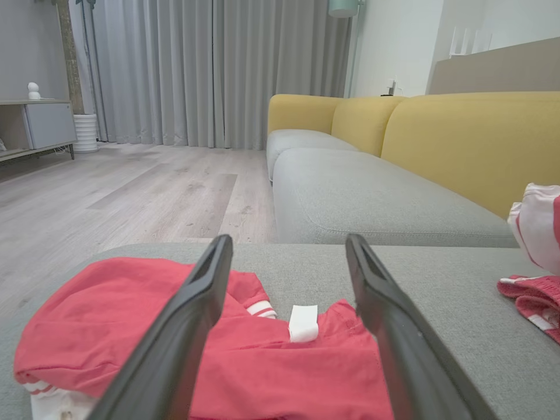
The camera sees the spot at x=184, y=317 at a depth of 2.7 inches.
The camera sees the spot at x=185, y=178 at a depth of 85.7 inches.
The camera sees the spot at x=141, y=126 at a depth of 137.9 inches.
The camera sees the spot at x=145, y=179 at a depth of 82.0 inches.
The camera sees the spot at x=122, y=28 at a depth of 123.6 inches.
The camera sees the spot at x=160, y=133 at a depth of 139.8 inches.
